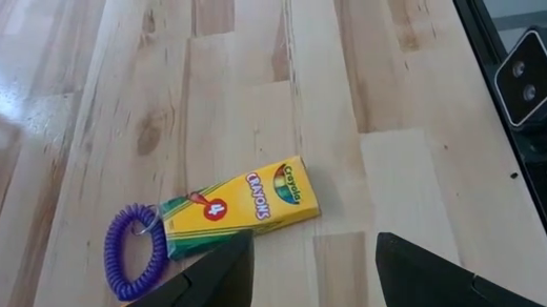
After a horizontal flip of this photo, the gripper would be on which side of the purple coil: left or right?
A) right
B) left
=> B
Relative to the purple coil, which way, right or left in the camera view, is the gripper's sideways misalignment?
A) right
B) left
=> A
